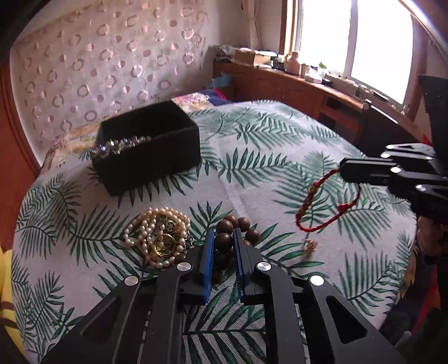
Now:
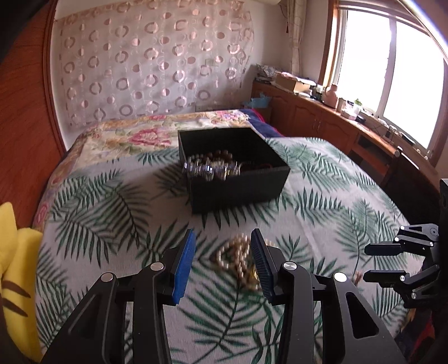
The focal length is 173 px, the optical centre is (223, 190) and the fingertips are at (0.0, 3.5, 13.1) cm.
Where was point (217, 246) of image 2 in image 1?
[127, 224]
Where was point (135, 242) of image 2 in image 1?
[67, 232]
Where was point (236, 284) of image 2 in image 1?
[141, 262]
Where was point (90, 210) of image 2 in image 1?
[41, 212]
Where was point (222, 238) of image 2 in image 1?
[133, 215]
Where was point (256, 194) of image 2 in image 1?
[167, 163]
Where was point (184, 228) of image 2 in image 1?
[103, 211]
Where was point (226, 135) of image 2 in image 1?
[145, 114]
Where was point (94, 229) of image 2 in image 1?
[43, 227]
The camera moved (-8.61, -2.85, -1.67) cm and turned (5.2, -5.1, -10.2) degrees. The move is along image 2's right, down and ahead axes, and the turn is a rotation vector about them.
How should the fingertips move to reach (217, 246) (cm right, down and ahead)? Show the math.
Match in image 1: (127, 224)
Lens distortion: too large to triangulate
Depth by eye: about 18.2 cm
Right of the camera: about -0.6 cm
Down from the camera: about 6.2 cm
From the fingertips = (right, down, depth) - fingertips = (-0.6, 6.2, 18.2) - (0.0, 3.5, 13.1) = (-0.6, 2.7, 5.1) cm
Between the fingers? no
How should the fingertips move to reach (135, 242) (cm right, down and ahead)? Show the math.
Match in image 1: (67, 232)
Lens distortion: too large to triangulate
Depth by eye: about 17.2 cm
Right of the camera: about -10.1 cm
Down from the camera: about 5.9 cm
From the fingertips = (right, down, depth) - fingertips = (-10.1, 5.9, 17.2) - (0.0, 3.5, 13.1) = (-10.1, 2.4, 4.1) cm
Between the fingers? no
